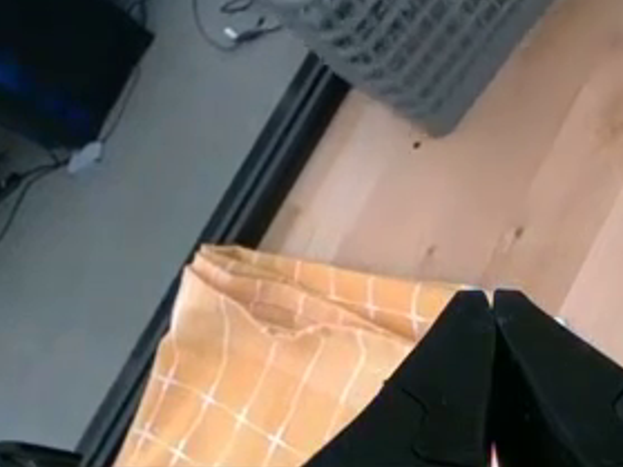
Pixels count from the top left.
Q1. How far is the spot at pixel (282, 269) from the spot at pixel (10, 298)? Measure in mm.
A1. Approximately 2091 mm

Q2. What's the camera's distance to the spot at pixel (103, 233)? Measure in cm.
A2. Approximately 214.2 cm

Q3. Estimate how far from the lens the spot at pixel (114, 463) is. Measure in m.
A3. Approximately 0.436 m

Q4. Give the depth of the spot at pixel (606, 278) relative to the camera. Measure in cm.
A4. Approximately 31.8 cm

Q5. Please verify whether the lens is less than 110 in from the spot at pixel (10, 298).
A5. Yes

